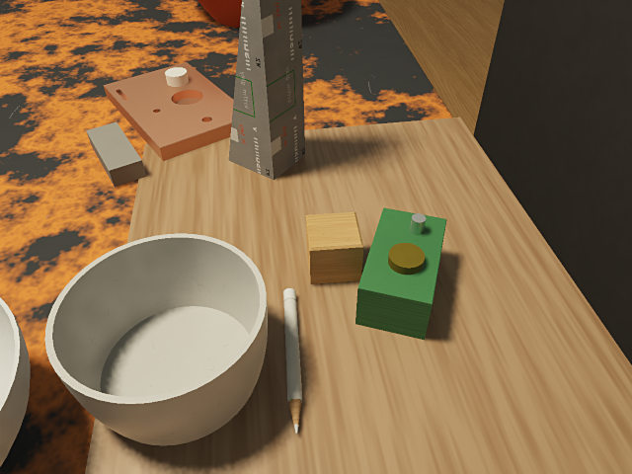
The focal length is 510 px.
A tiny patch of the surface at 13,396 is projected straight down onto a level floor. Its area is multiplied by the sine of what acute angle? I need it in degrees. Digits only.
2

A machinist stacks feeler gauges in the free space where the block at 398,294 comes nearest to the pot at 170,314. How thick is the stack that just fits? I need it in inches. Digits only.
2.2

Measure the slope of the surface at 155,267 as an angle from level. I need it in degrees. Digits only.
85

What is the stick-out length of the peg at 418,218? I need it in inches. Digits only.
0.4

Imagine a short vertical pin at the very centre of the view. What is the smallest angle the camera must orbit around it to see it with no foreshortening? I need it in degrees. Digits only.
43

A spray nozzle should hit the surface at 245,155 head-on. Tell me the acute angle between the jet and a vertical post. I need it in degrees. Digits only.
90

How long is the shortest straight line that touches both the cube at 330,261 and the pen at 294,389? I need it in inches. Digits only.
0.5

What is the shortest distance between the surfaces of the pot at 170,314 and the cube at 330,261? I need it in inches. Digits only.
1.8

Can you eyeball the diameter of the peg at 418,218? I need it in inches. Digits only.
0.4

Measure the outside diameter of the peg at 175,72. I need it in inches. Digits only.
0.9

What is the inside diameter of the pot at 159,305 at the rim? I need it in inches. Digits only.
4.0

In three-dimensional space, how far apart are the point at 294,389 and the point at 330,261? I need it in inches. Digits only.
3.4

